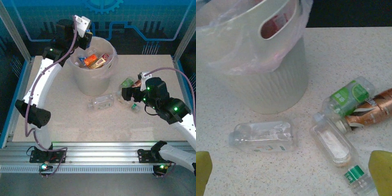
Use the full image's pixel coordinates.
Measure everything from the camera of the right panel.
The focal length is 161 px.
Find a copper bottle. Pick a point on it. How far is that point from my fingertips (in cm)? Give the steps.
Where the fingertips would meet: pixel (289, 159), depth ≈ 9.3 cm
Copper bottle: pixel (378, 106), depth ≈ 34.4 cm
Ahead = object depth - fingertip depth = 34.4 - 9.3 = 25.1 cm
Right of the fingertips ≈ 19.7 cm
Down from the fingertips ≈ -2.0 cm
Total distance = √(ahead² + right² + down²) = √(25.1² + 19.7² + (-2.0)²) = 32.0 cm
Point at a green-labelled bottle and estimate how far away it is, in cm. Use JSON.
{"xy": [348, 98], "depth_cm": 37.3}
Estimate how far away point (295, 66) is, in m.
0.353
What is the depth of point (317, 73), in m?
0.501
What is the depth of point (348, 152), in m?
0.312
